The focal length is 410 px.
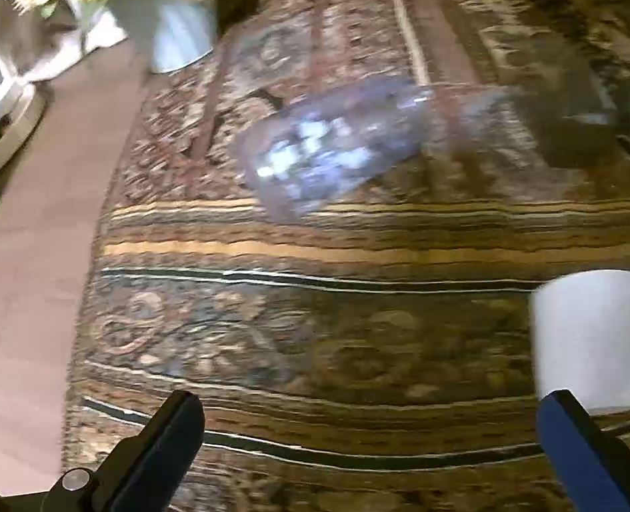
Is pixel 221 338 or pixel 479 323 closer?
pixel 479 323

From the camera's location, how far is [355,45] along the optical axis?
395 mm

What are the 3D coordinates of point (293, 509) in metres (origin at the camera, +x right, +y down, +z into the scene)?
(-0.016, 0.136, 0.192)

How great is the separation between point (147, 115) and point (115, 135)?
4.2 cm

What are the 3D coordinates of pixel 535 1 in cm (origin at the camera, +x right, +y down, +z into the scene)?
(28.7, -36.0, 42.2)

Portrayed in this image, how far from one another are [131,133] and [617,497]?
452mm

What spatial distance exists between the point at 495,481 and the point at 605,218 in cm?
20.3

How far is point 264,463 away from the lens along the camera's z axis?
0.208 meters

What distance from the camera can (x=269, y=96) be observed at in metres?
0.369

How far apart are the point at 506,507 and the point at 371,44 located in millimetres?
427

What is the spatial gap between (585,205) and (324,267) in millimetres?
199

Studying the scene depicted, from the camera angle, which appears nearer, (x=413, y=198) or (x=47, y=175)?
(x=413, y=198)

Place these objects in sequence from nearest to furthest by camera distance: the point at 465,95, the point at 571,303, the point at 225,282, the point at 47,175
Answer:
1. the point at 571,303
2. the point at 225,282
3. the point at 465,95
4. the point at 47,175

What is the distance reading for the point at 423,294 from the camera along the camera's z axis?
243mm

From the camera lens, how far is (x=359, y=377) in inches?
8.82

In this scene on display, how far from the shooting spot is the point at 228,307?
10.28 inches

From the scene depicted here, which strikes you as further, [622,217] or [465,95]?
[465,95]

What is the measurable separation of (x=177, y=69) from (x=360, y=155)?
310 millimetres

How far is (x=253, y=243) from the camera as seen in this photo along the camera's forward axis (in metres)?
0.284

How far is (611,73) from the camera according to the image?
33.0cm

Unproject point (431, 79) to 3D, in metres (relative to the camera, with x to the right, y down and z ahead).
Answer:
(0.105, -0.167, 0.348)

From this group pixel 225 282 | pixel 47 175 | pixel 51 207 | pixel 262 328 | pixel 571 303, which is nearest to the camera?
pixel 571 303

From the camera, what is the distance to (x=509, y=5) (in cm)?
41.7
